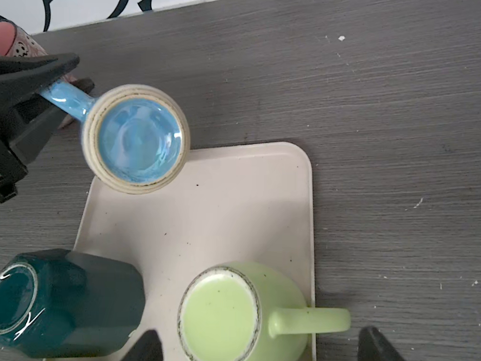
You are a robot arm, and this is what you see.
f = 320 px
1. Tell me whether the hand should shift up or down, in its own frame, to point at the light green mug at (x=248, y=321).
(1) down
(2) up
(1) down
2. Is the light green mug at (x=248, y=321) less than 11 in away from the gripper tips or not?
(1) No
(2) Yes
(2) Yes
